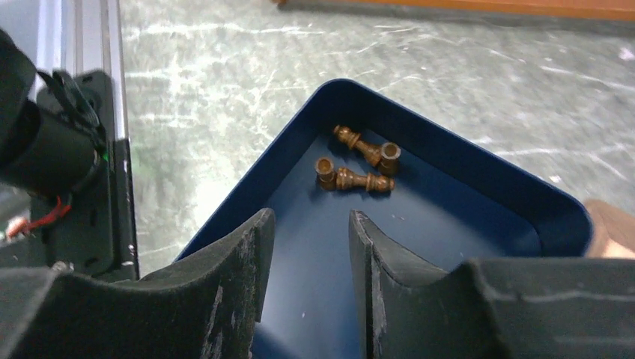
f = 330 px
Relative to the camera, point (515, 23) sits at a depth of 293 millimetres.
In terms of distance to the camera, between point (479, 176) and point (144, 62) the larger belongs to point (144, 62).
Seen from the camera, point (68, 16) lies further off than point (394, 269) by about 283 millimetres.
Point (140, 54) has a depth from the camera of 331 millimetres.
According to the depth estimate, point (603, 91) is 261 millimetres from the camera.
